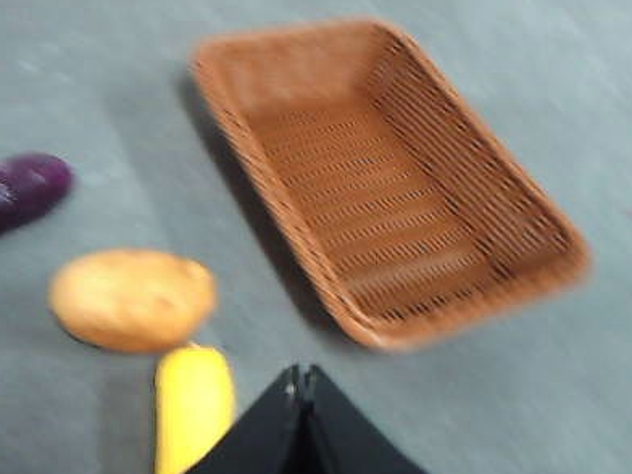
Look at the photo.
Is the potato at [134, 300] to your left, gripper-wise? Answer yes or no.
Yes
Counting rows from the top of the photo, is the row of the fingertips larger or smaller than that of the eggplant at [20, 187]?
Larger
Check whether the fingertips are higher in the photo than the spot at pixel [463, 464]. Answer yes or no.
Yes
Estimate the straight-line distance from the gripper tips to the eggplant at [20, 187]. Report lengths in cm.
39.1 centimeters
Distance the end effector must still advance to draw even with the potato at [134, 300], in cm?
25.8 centimeters
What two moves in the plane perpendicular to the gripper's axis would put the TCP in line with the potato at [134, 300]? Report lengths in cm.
Left: 9.4 centimeters; down: 10.3 centimeters
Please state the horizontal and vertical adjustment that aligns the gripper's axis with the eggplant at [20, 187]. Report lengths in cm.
Left: 18.2 centimeters; down: 6.1 centimeters
